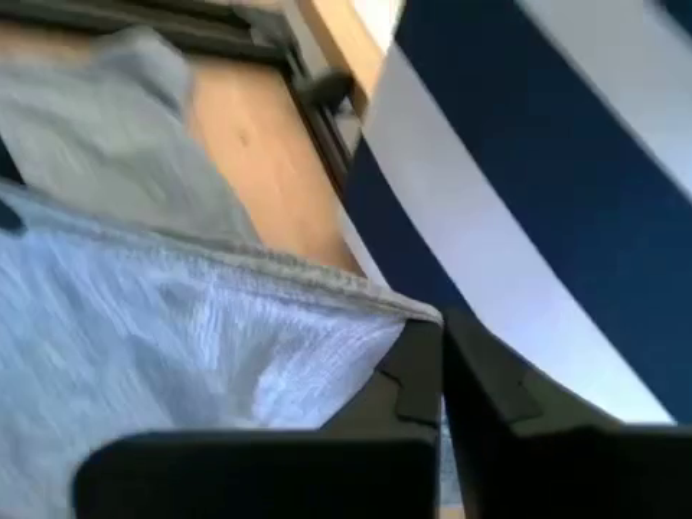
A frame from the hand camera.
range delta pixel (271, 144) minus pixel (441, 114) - 7.4 in
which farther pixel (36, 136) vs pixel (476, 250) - pixel (36, 136)
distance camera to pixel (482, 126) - 8.4 in
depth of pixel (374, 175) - 11.8 in
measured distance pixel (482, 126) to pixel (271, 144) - 9.8 in
